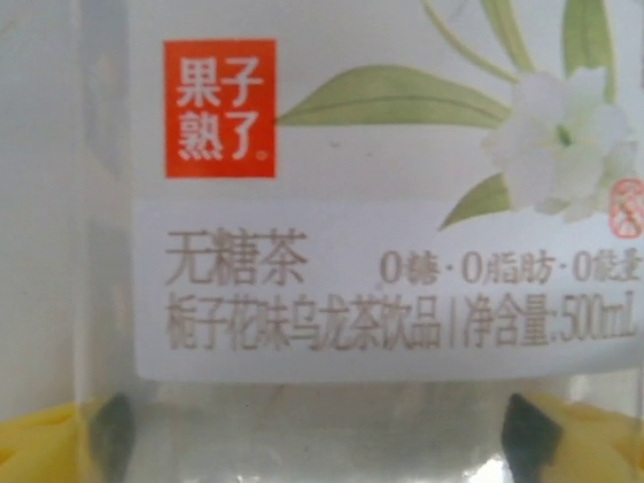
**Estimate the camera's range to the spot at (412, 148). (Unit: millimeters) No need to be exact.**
69

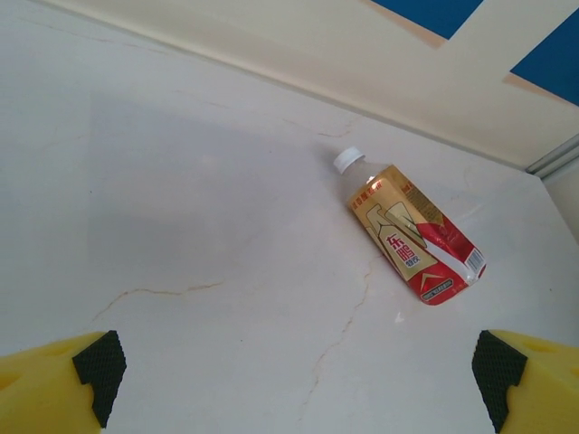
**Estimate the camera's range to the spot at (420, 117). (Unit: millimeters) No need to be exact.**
574

